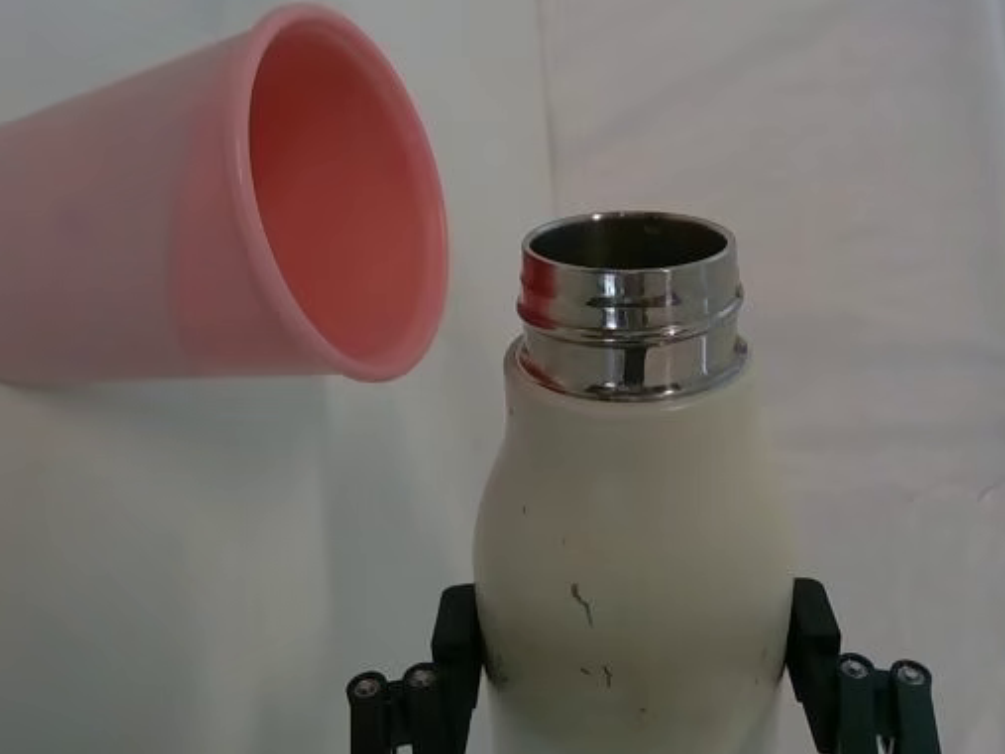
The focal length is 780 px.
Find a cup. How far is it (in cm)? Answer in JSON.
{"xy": [240, 215], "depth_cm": 11.1}
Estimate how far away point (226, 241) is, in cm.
11.4
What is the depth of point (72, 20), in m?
0.182
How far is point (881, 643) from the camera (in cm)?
46.0
